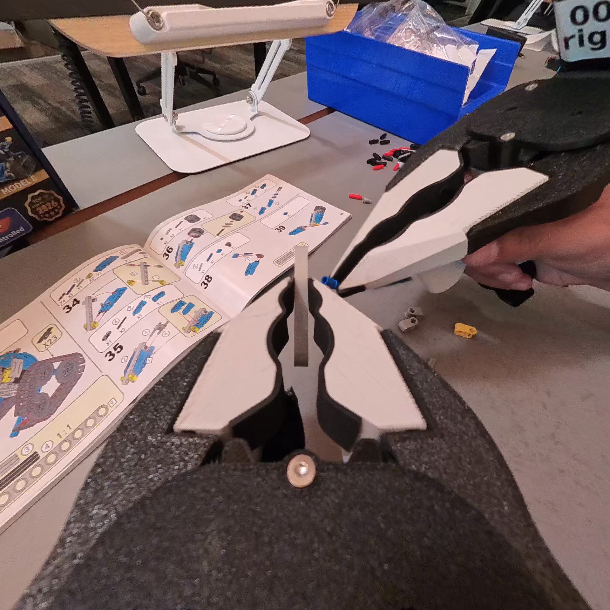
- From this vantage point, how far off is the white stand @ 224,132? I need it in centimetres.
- 37.1 cm.
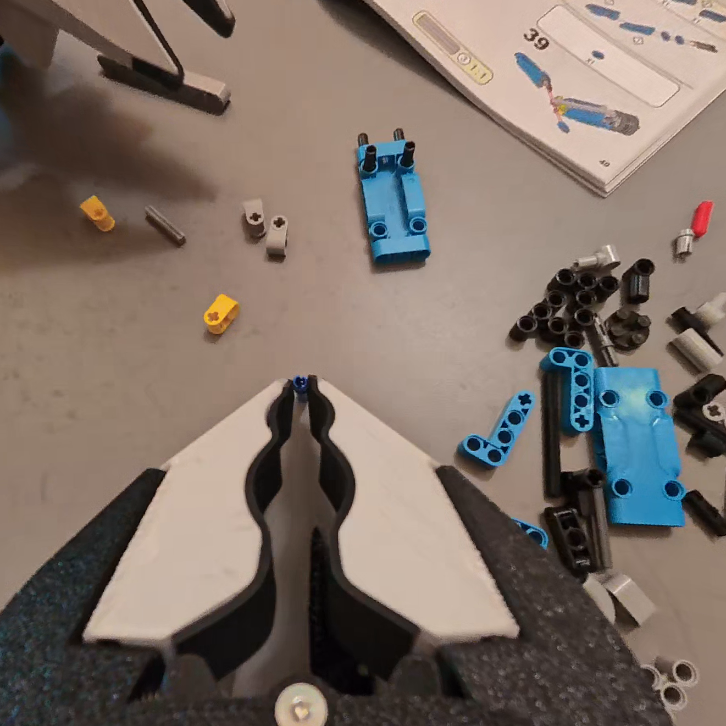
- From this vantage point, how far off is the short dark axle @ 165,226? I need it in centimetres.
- 19.3 cm.
